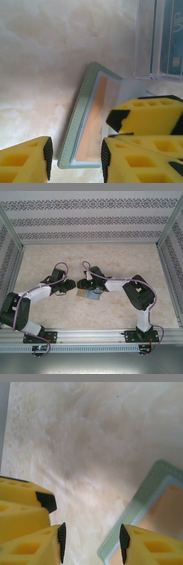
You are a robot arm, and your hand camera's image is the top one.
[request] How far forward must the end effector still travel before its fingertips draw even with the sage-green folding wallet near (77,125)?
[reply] Projected onto the approach axis, the distance from the fingertips to the sage-green folding wallet near (77,125) comes to 0.054 m.
